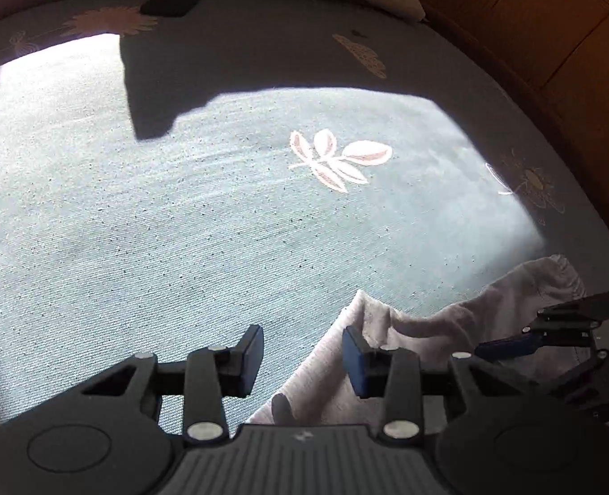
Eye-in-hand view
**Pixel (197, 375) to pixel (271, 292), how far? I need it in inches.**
4.8 inches

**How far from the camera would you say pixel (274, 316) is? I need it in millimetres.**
198 millimetres

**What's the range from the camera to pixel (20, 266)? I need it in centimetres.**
15.6 centimetres

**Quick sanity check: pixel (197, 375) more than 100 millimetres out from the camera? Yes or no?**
No

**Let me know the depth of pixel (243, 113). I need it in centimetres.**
28.8 centimetres

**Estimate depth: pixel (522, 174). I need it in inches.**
17.1 inches

